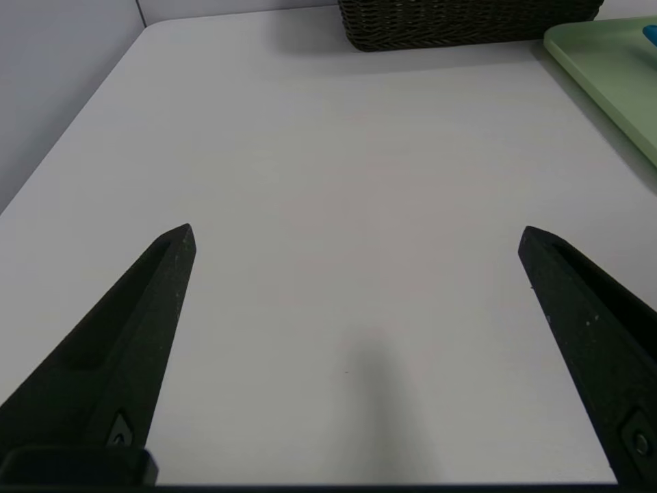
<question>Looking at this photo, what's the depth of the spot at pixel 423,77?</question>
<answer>15.4 in.</answer>
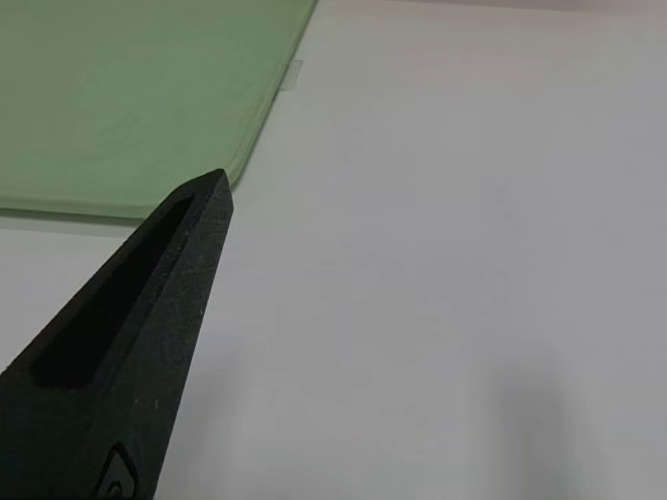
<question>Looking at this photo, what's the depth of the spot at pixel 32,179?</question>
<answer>11.6 in.</answer>
